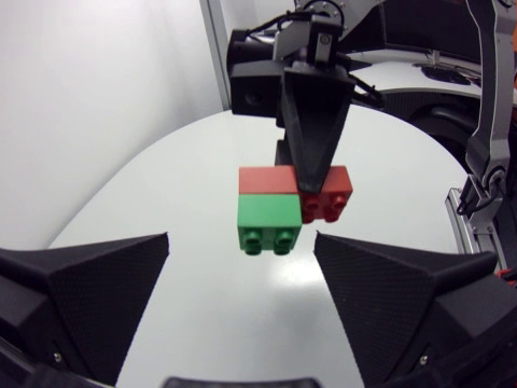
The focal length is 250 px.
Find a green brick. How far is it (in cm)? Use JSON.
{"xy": [268, 216], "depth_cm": 11.6}
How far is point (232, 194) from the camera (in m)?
0.518
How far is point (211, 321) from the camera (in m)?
0.299
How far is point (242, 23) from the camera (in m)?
1.595
